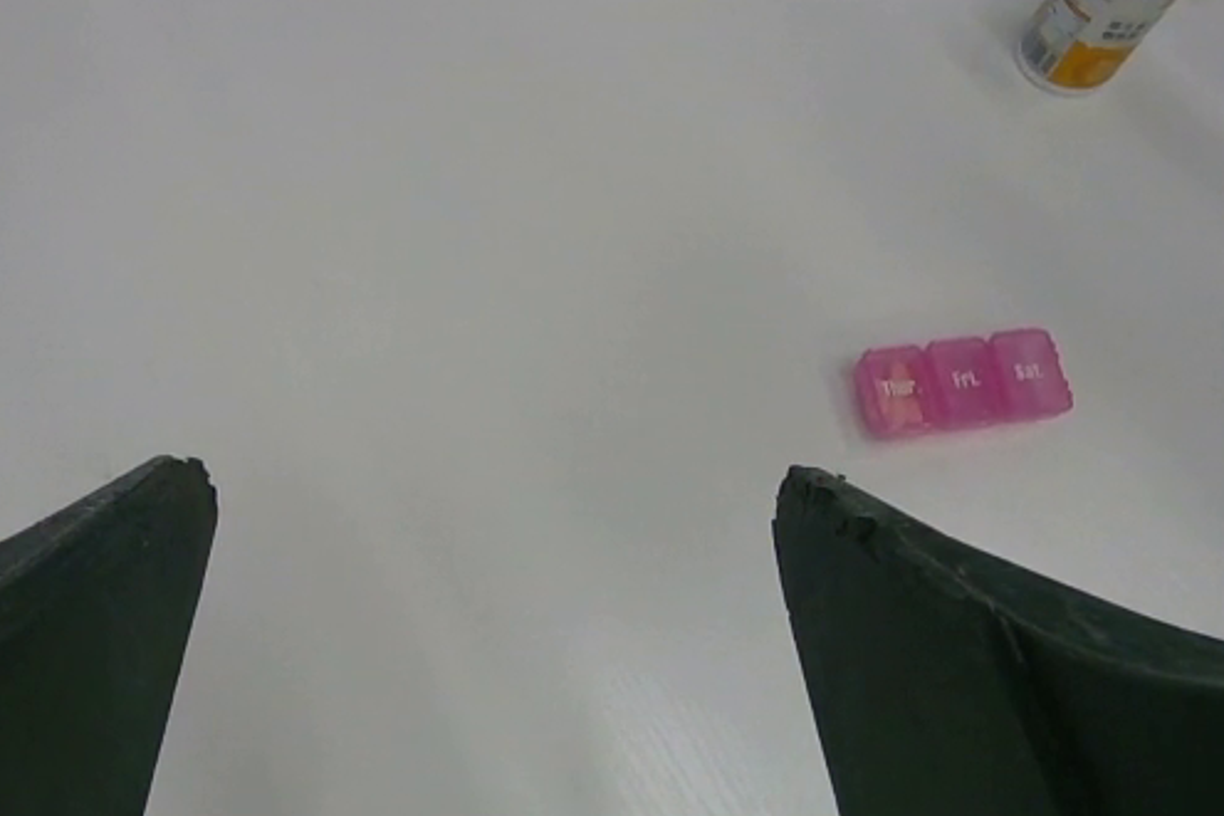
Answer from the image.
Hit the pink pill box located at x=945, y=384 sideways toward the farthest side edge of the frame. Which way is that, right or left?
left
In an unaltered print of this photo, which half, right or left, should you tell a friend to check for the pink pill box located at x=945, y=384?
right
